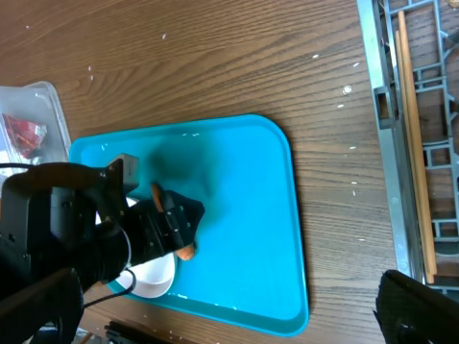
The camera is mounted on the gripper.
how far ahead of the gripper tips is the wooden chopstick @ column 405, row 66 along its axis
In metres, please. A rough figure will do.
About 0.21 m.
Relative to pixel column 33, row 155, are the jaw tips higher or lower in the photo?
Lower.
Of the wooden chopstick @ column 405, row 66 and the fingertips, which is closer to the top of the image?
The wooden chopstick @ column 405, row 66.
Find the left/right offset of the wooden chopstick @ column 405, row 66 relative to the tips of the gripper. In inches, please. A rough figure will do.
Right 6 in.
